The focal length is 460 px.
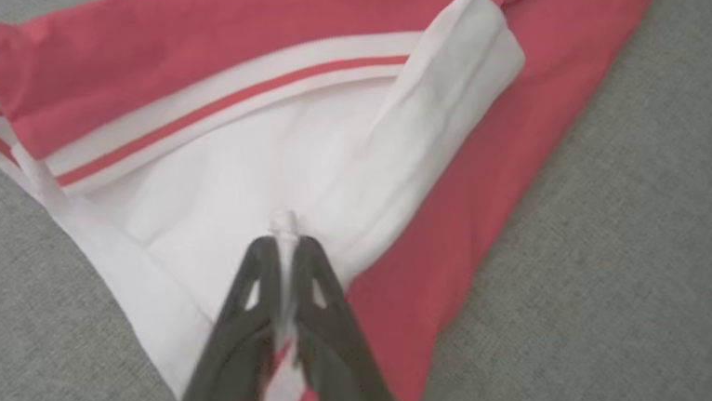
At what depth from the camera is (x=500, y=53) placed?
0.526 ft

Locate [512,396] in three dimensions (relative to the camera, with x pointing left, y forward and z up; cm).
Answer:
(-4.7, 14.4, -6.0)

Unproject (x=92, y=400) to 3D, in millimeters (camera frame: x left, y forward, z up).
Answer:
(77, 121, -59)

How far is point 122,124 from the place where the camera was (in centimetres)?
13.9

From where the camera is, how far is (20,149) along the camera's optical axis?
130mm

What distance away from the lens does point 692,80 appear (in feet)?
0.697

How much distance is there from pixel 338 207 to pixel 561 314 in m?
0.087

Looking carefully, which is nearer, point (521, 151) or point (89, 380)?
point (89, 380)

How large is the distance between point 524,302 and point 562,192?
0.150 feet

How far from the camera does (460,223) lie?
15.0cm

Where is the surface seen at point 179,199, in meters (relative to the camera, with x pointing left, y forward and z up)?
(0.058, 0.144, 0.000)

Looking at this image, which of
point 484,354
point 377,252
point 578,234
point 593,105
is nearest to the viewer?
point 377,252

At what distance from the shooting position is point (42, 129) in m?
0.123

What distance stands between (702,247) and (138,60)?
20.8 centimetres

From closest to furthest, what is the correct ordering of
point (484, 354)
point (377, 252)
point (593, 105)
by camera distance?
point (377, 252)
point (484, 354)
point (593, 105)

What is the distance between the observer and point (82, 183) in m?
0.133

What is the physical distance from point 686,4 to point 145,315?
0.274 m

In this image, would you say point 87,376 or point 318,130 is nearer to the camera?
point 87,376

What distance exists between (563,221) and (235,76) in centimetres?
12.6

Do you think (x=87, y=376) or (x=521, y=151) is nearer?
(x=87, y=376)

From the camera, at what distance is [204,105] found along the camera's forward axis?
150 mm

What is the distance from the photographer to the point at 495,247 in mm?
163

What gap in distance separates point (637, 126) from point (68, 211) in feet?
0.708
